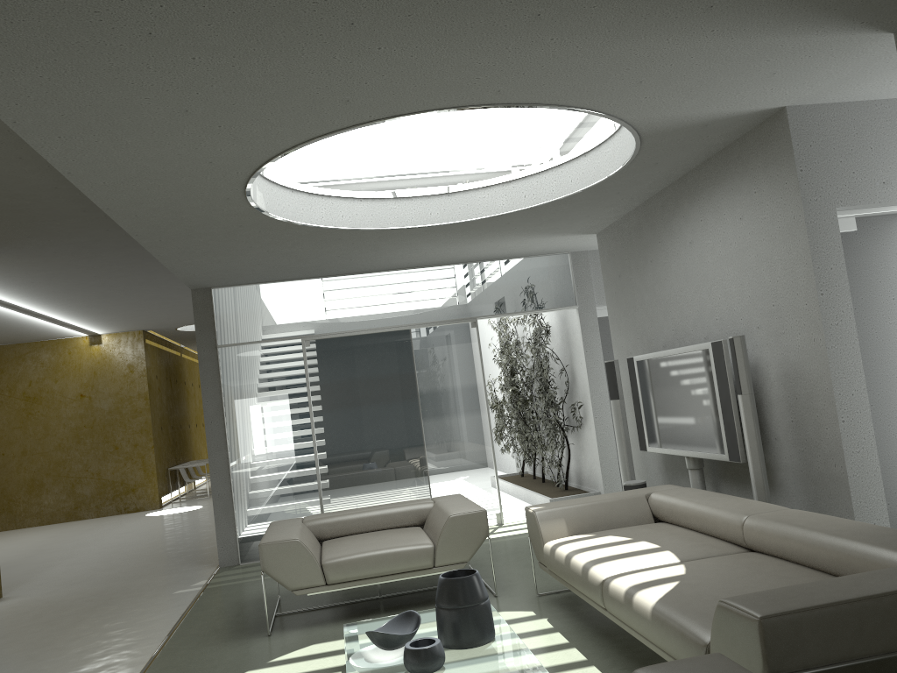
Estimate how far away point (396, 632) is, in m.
3.580
